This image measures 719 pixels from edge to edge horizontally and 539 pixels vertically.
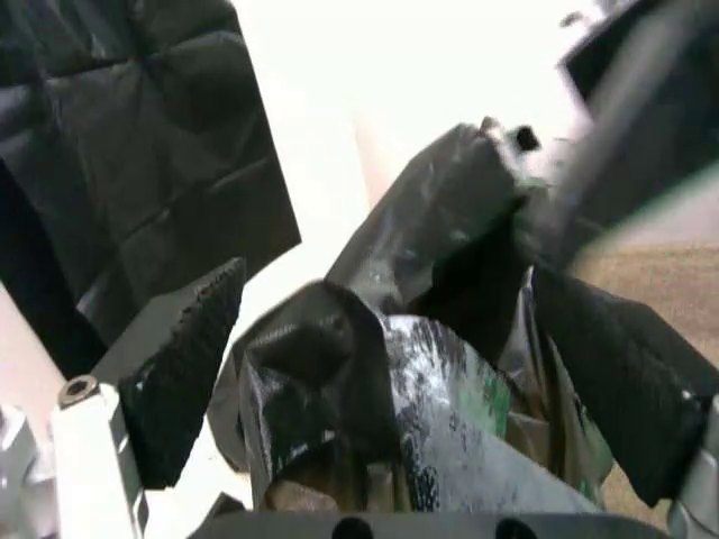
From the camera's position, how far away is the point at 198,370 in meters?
0.095

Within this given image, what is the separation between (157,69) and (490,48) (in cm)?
51.5

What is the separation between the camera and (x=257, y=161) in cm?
45.6

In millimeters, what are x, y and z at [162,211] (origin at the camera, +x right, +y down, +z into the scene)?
(-204, -48, 377)

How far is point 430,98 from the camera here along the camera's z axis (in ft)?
2.285

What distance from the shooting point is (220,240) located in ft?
1.429

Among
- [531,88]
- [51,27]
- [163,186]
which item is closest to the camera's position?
[51,27]

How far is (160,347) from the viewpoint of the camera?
0.265 ft

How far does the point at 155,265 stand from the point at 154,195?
5.3 cm

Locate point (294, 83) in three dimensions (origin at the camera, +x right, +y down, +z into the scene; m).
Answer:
(-0.110, -0.247, 0.630)

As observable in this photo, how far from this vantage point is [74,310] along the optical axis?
1.000ft

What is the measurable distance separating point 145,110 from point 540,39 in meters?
0.575

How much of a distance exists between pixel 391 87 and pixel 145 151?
49.1cm

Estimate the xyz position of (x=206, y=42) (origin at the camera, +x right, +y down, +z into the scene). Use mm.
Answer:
(-167, -191, 397)

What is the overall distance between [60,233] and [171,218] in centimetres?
10.8

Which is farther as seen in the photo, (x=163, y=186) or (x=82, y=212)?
(x=163, y=186)

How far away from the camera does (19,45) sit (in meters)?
0.273

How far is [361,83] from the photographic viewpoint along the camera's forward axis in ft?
2.443

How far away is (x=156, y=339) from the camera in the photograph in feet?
0.271

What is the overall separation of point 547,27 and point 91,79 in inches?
24.17

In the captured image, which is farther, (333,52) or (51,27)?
(333,52)

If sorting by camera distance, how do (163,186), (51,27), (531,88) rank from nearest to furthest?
(51,27)
(163,186)
(531,88)

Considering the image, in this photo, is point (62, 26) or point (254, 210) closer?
point (62, 26)
